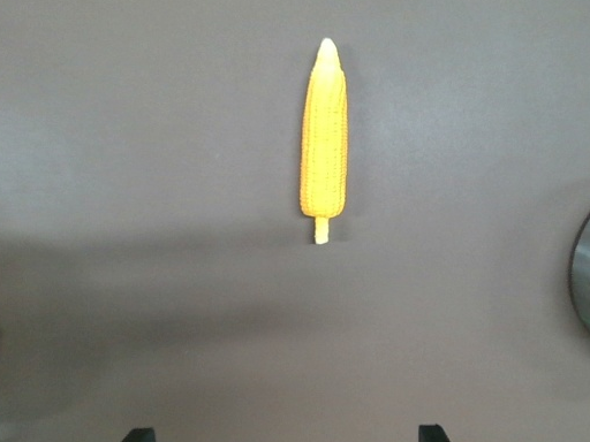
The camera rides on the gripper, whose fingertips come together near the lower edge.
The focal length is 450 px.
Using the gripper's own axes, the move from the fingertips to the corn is 2.0 centimetres right, 17.9 centimetres up and 31.0 centimetres forward.
